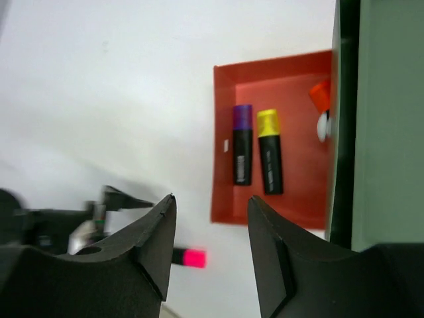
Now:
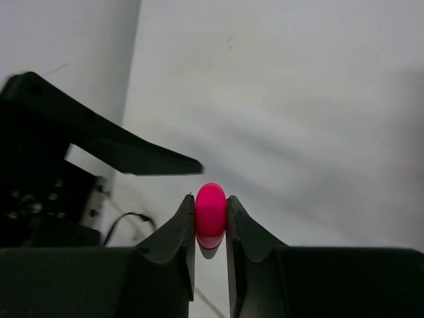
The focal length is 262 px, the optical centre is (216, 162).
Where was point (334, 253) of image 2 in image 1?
on the gripper
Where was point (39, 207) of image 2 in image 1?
moved
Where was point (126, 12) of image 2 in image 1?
out of view
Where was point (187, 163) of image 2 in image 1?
moved
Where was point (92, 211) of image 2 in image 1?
moved
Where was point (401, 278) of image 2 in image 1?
on the gripper
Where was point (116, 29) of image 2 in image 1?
out of view
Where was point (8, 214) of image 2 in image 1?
moved
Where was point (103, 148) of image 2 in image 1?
moved
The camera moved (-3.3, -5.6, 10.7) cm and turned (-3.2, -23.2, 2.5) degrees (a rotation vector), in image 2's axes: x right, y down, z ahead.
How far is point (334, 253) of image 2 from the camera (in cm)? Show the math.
Same point in image 1: it moves with the camera, so can't triangulate
Depth ≈ 3.4 cm
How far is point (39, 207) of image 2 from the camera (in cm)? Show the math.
Same point in image 1: it moved, so can't triangulate
Depth ≈ 16.7 cm
